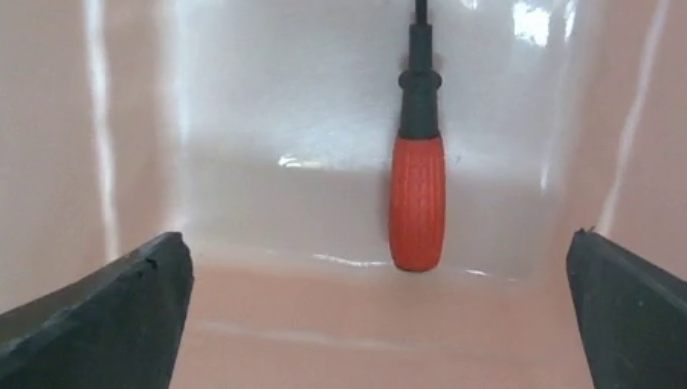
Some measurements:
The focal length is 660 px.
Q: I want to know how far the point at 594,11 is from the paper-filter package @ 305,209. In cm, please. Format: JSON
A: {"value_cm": null}
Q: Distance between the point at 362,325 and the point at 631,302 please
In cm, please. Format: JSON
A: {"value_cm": 16.4}
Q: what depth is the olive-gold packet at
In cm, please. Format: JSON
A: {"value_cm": null}
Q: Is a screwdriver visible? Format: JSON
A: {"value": true}
